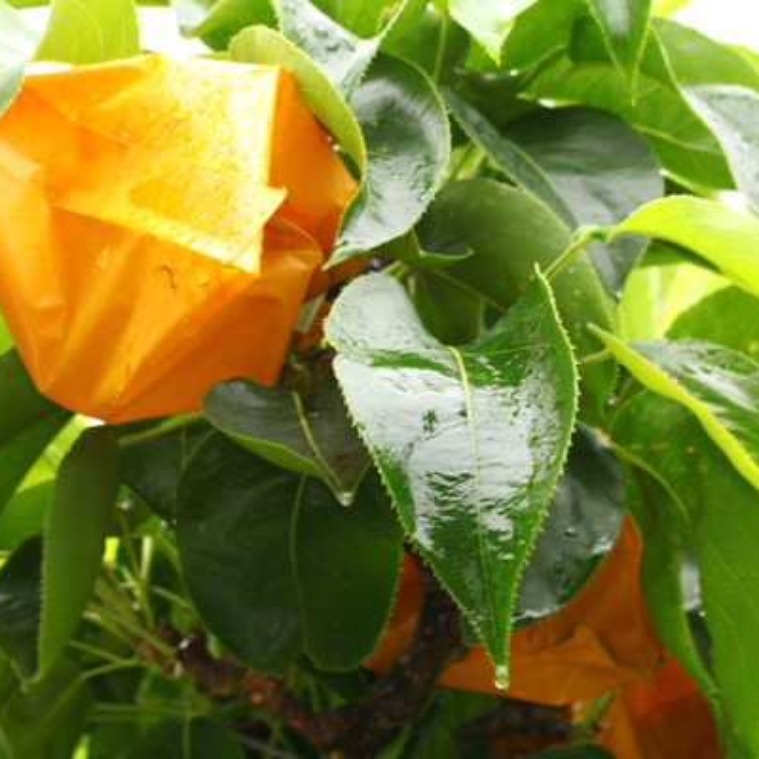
Which is closest to the camera between the leaf stem at [162, 429] and the orange plastic cover at [152, 226]?
=> The orange plastic cover is nearer the lens.
Distance between the green leaf at [463, 433] and the leaf stem at [162, 429] please
=> Estimated: 7 inches.
From the camera, how far is the green leaf at [463, 433]?
=> It's about 14 inches away.
What's the span of the green leaf at [463, 433] along its longest direction?
=> I'd guess 4 inches.
